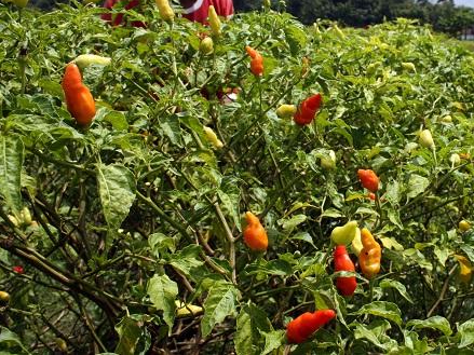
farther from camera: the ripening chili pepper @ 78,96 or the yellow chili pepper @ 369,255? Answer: the yellow chili pepper
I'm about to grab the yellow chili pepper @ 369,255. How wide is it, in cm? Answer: about 2.0 cm
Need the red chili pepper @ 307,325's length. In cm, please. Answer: about 4.2 cm
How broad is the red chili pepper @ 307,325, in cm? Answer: about 1.8 cm
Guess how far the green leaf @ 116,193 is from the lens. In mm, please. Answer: about 723 mm
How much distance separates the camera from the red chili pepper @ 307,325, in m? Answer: about 0.781 m
